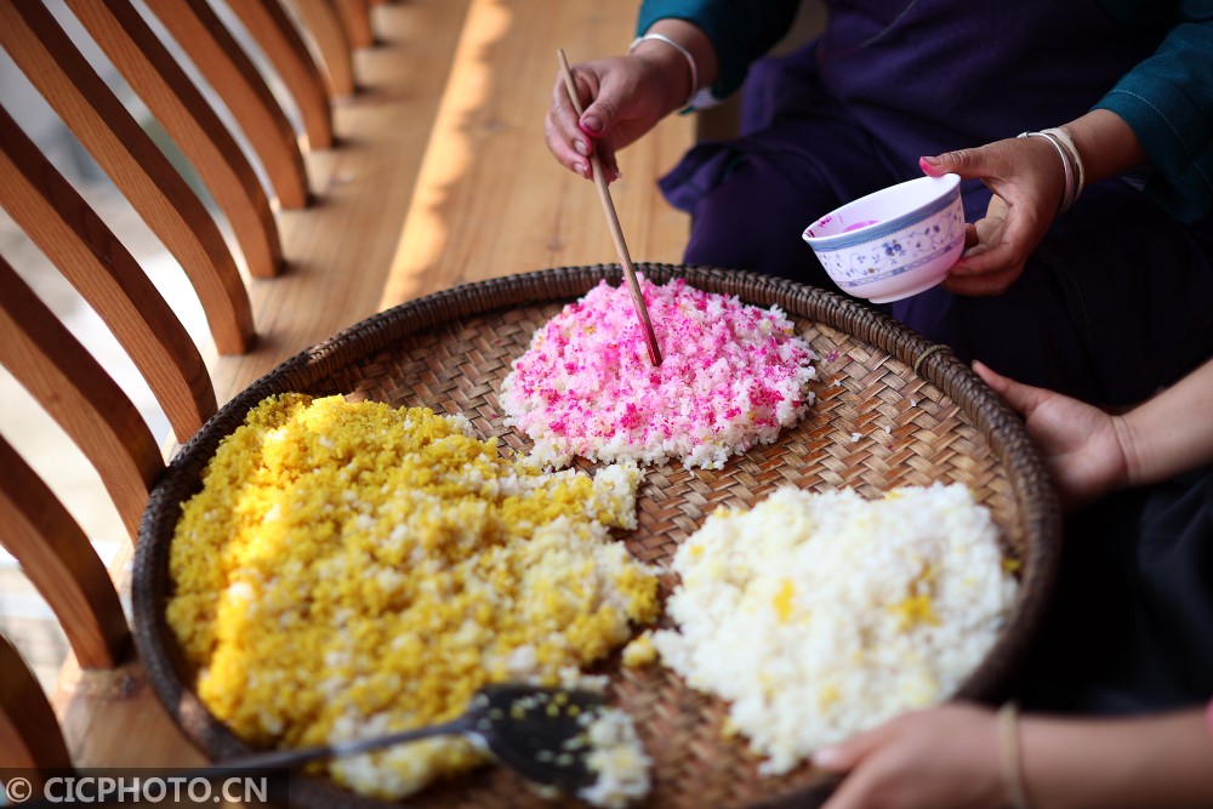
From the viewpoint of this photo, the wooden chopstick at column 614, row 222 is 1127 millimeters away.
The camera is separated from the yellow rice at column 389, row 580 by 963 millimeters.
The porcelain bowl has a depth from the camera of 1038 millimeters.
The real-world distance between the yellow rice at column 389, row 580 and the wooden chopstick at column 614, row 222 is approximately 325 millimeters.
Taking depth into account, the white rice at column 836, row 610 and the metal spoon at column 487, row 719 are 216 millimeters apart.
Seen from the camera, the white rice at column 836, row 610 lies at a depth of 919 millimeters.
